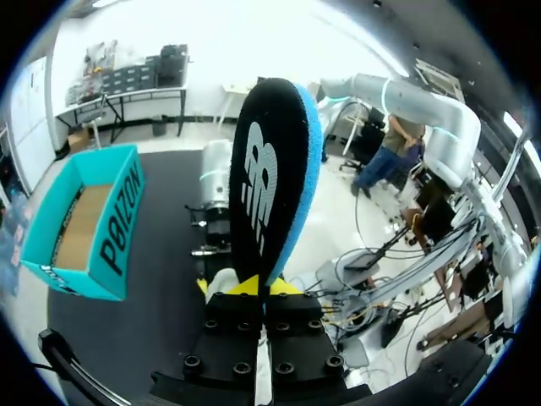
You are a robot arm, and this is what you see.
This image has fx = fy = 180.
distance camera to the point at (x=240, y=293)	8.9 cm.
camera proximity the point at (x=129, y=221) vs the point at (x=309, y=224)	The point at (x=129, y=221).
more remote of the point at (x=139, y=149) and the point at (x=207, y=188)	The point at (x=139, y=149).
